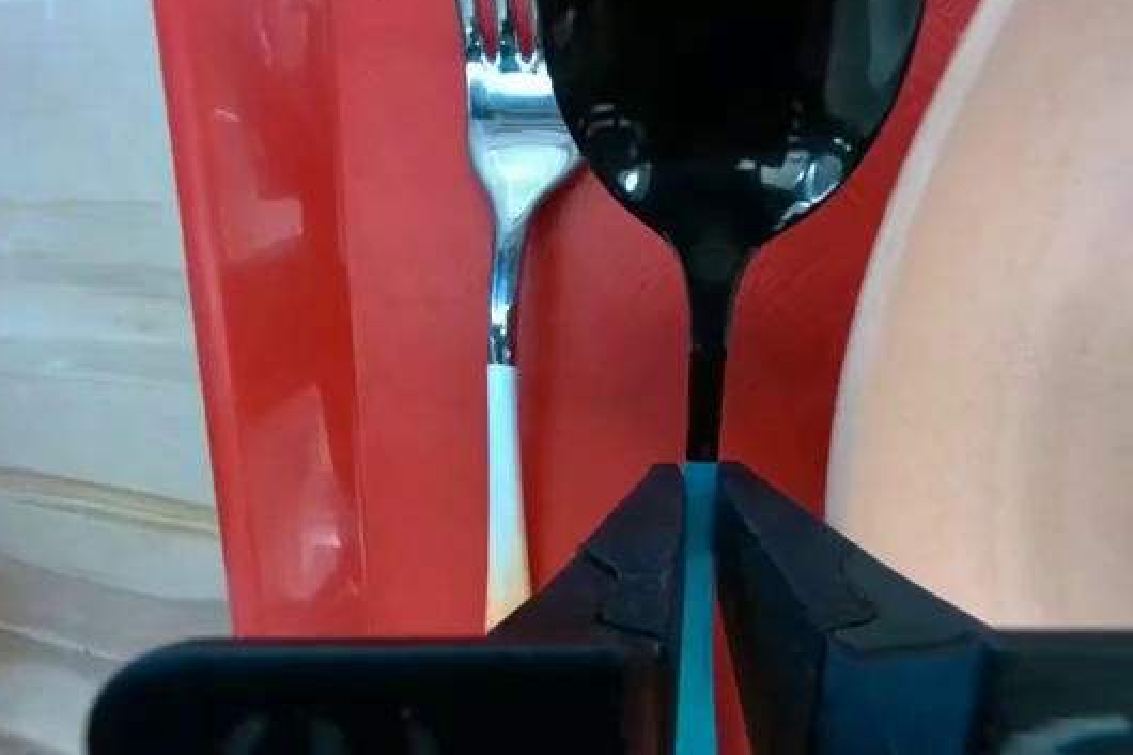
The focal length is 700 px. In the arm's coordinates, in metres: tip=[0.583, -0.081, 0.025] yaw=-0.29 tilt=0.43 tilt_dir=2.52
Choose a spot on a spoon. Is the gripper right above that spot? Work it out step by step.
Spoon: pixel (721, 114)
Spot straight below the gripper: (736, 452)
Gap right in the picture ≈ 0.004 m
Gap up in the picture ≈ 0.054 m
Picture right, in the arm's axes = (cos(yaw), sin(yaw)) = (cos(-0.29), sin(-0.29)) = (0.958, -0.286)
Picture up, in the arm's axes = (-sin(yaw), cos(yaw)) = (0.286, 0.958)
Move = gap right × picture right + gap up × picture up = 0.004 × (0.958, -0.286) + 0.054 × (0.286, 0.958) = (0.019, 0.051) m
Target = tip + move = (0.583, -0.081) + (0.019, 0.051) = (0.602, -0.030) m
Length of the move = √(0.019² + 0.051²) = 0.054 m
Lined up (within 0.02 m)? 0.054 ≥ 0.02, so no
